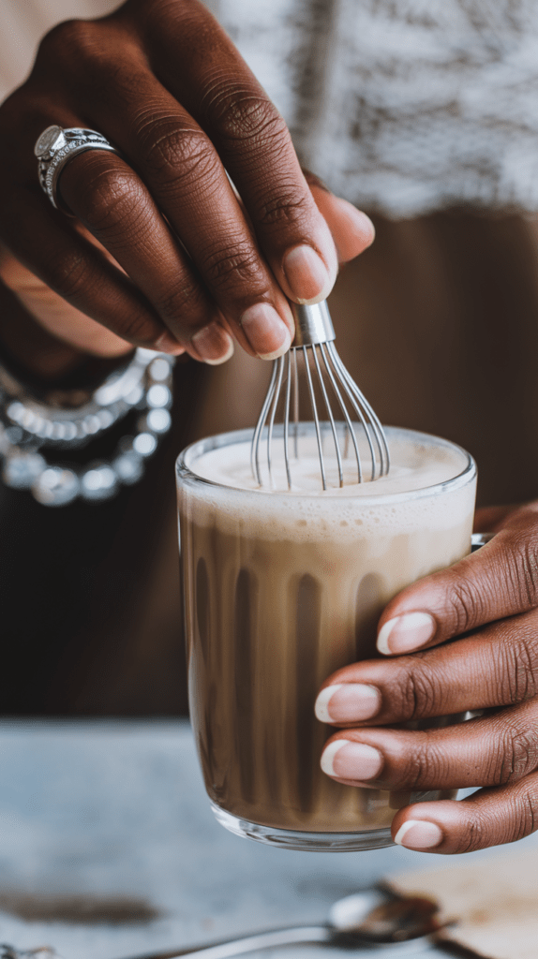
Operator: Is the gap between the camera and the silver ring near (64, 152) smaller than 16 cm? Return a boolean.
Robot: false
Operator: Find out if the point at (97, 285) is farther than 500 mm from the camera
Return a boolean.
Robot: false
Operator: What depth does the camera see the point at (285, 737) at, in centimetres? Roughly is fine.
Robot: 30 cm
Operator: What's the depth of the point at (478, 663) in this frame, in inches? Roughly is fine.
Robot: 11 in
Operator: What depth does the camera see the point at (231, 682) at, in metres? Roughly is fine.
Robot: 0.30 m
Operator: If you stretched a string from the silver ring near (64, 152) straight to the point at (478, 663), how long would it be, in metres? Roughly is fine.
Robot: 0.17 m
